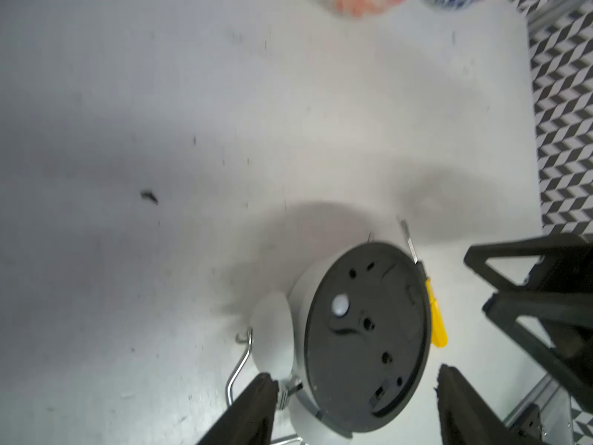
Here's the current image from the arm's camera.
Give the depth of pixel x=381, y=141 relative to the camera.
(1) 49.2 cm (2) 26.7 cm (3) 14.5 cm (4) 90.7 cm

2

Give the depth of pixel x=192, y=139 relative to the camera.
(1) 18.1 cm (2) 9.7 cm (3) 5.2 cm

1

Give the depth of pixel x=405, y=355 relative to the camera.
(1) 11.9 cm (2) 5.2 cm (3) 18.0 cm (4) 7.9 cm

3

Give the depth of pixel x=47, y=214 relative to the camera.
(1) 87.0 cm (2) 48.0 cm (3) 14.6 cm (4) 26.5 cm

3

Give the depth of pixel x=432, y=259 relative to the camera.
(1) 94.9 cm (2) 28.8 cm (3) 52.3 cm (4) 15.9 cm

2

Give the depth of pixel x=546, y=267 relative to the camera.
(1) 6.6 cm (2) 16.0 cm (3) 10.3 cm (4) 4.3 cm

2

